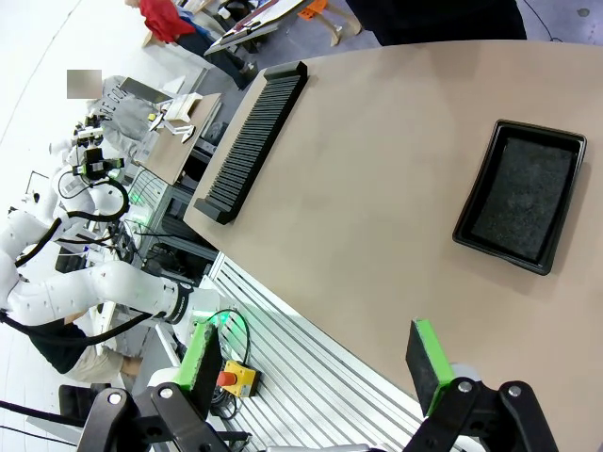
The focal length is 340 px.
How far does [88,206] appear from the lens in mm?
913

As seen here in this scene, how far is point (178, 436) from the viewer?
0.08 m

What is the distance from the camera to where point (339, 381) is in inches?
25.70

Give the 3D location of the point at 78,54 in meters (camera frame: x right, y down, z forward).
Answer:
(-2.797, -2.232, 3.182)

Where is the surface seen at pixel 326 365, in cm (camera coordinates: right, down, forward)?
(5.2, 28.6, 69.0)

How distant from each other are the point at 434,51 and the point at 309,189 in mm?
385

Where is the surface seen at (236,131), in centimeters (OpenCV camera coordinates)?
(-21.0, -32.1, 103.6)

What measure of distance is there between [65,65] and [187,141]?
301.0 cm

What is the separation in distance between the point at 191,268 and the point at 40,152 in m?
2.69

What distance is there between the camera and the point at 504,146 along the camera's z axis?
1.335 ft

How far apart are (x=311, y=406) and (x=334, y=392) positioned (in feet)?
0.23

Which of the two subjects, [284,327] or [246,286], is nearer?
[284,327]

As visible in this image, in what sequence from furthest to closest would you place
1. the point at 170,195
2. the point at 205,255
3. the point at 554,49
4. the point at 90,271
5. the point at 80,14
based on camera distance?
the point at 80,14 > the point at 205,255 > the point at 170,195 > the point at 90,271 > the point at 554,49

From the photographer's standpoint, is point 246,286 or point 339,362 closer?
point 339,362

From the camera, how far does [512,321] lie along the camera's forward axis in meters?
0.34

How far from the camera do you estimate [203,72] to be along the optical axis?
4218 millimetres

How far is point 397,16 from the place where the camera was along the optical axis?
0.61m

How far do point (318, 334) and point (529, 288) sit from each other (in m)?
0.49

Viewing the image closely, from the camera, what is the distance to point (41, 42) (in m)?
2.84

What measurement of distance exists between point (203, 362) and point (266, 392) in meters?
0.75

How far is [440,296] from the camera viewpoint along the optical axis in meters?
0.42

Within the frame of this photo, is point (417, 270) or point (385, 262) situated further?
point (385, 262)

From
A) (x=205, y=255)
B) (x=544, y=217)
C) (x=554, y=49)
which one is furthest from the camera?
(x=205, y=255)
